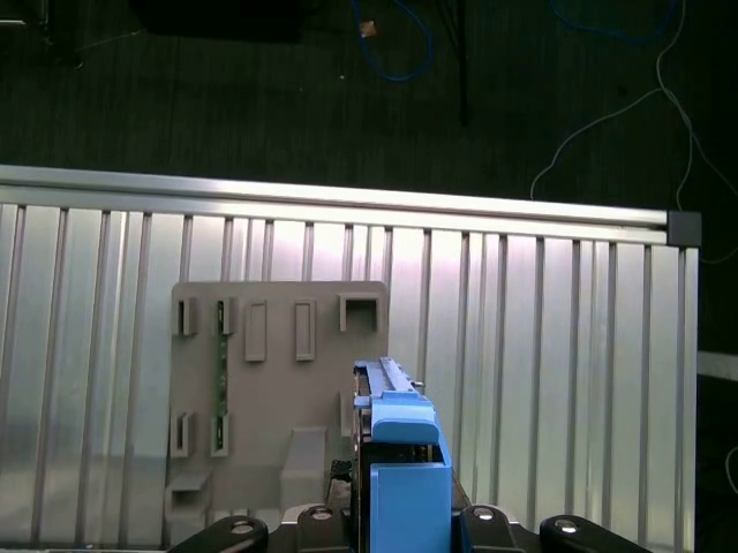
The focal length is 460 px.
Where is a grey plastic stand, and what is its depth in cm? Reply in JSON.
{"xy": [260, 426], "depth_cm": 43.2}
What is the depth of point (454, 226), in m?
0.467
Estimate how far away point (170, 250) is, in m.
0.444
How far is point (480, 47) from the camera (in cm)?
134.4
